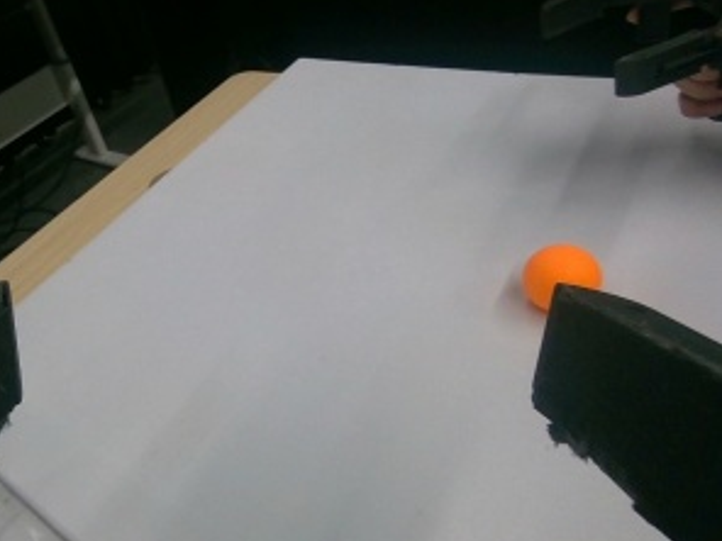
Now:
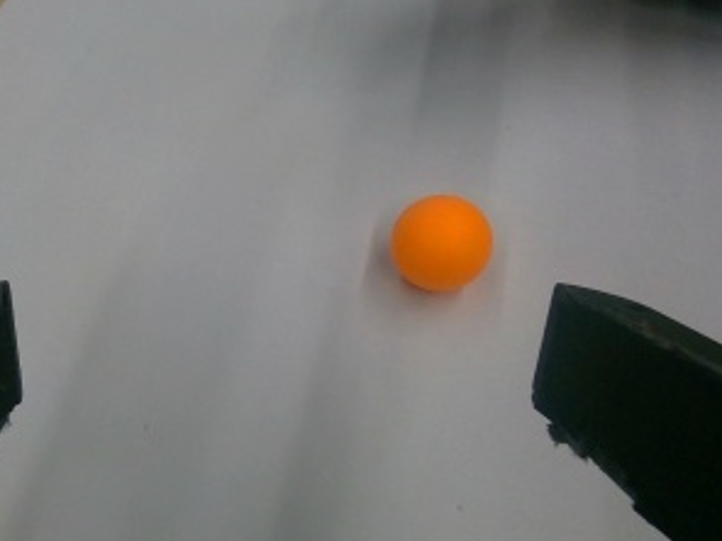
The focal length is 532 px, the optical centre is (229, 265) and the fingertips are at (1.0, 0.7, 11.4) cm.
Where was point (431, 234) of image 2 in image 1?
[551, 269]
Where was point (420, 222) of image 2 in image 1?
[544, 262]
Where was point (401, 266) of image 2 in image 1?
[528, 293]
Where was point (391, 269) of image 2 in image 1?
[520, 295]
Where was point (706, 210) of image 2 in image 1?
out of view
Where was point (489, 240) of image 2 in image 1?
[599, 277]
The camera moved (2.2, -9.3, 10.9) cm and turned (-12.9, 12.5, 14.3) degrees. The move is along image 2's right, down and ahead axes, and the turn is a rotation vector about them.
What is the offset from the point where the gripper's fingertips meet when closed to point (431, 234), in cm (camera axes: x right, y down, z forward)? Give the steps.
In image 1: (551, 269)
Lens distortion: small
Without the rotation = (551, 269) rotated by (12.9, -12.5, -14.3) degrees = (396, 92)
Disparity in y = 92 - 234 = -142 px
Pixels from centre = 92 - 265 = -173 px
Depth = (focal length * move down - pixels from centre * move ahead) / disparity = (532 * (-9.3) - (-173) * 10.9) / (-142) = (-4947.6 - (-1885.7)) / (-142) = -3061.9 / (-142) = 21.6 cm
Right of the camera = (x - centre x) * depth / focal length = (431 - 229) * 21.6 / 532 = 8.2 cm
Down from the camera = (y - centre y) * depth / focal length = (234 - 265) * 21.6 / 532 = -1.3 cm
From the fingertips = (right, down, depth) - fingertips = (8.2, -1.3, 21.6) - (1.0, 0.7, 11.4) = (7.2, -2.0, 10.2) cm
Between the fingers? no
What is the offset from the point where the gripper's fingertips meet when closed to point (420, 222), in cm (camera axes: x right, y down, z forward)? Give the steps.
In image 1: (544, 262)
Lens distortion: small
Without the rotation = (544, 262) rotated by (12.9, -12.5, -14.3) degrees = (389, 86)
Disparity in y = 86 - 222 = -136 px
Pixels from centre = 86 - 265 = -179 px
Depth = (focal length * move down - pixels from centre * move ahead) / disparity = (532 * (-9.3) - (-179) * 10.9) / (-136) = (-4947.6 - (-1951.1)) / (-136) = -2996.5 / (-136) = 22.0 cm
Right of the camera = (x - centre x) * depth / focal length = (420 - 229) * 22.0 / 532 = 7.9 cm
Down from the camera = (y - centre y) * depth / focal length = (222 - 265) * 22.0 / 532 = -1.8 cm
From the fingertips = (right, down, depth) - fingertips = (7.9, -1.8, 22.0) - (1.0, 0.7, 11.4) = (6.9, -2.5, 10.6) cm
Between the fingers? no
